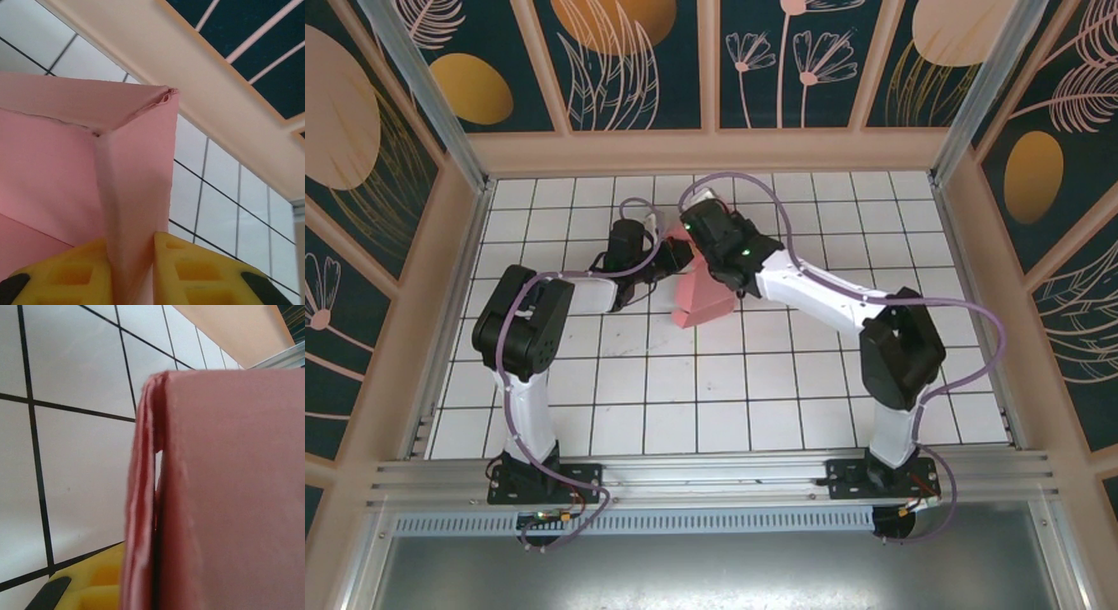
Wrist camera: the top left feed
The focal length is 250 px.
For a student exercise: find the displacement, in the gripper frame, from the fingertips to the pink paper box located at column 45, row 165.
left: 0.046 metres / up: 0.008 metres / forward: 0.048 metres

